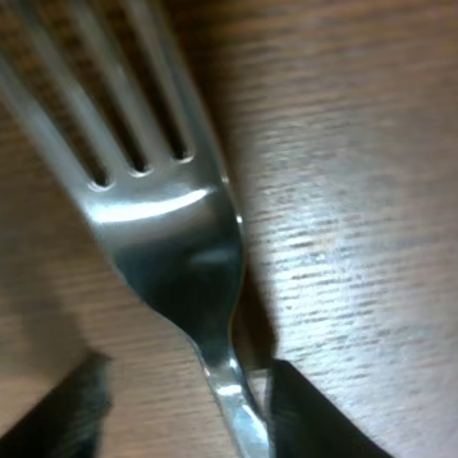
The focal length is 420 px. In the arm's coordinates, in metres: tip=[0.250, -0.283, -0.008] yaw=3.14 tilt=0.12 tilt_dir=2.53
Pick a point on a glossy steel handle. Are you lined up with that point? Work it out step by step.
Glossy steel handle: at (246, 424)
Where the gripper would land: (180, 370)
Gap right in the picture ~ 0.016 m
Gap up in the picture ~ -0.016 m
Picture right, in the arm's axes = (cos(yaw), sin(yaw)) = (cos(3.14), sin(3.14)) = (-1.000, 0.002)
Picture up, in the arm's axes = (-sin(yaw), cos(yaw)) = (-0.002, -1.000)
Move = gap right * picture right + gap up * picture up = 0.016 * (-1.000, 0.002) + (-0.016) * (-0.002, -1.000) = (-0.016, 0.016) m
Goal = tip + move = (0.250, -0.283) + (-0.016, 0.016) = (0.234, -0.267) m
Length of the move = sqrt((-0.016)**2 + 0.016**2) = 0.023 m
Lined up (within 0.02 m)? 0.023 >= 0.02, so no
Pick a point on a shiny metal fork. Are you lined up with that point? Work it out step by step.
Shiny metal fork: at (161, 214)
Where the gripper would land: (180, 370)
Gap right in the picture ~ -0.003 m
Gap up in the picture ~ 0.043 m
Picture right, in the arm's axes = (cos(yaw), sin(yaw)) = (cos(3.14), sin(3.14)) = (-1.000, 0.002)
Picture up, in the arm's axes = (-sin(yaw), cos(yaw)) = (-0.002, -1.000)
Move = gap right * picture right + gap up * picture up = -0.003 * (-1.000, 0.002) + 0.043 * (-0.002, -1.000) = (0.003, -0.043) m
Goal = tip + move = (0.250, -0.283) + (0.003, -0.043) = (0.253, -0.326) m
Length of the move = sqrt(0.003**2 + (-0.043)**2) = 0.043 m
Lined up (within 0.02 m)? 0.043 >= 0.02, so no
